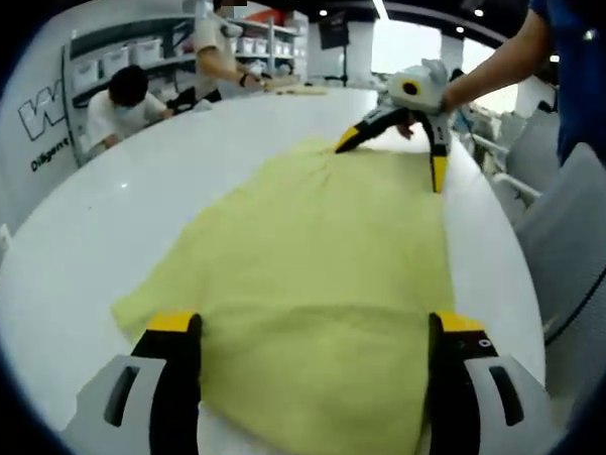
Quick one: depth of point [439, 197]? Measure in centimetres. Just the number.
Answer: 21.3
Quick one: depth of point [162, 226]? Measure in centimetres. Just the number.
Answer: 19.2
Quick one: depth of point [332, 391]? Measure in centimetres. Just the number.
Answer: 8.7
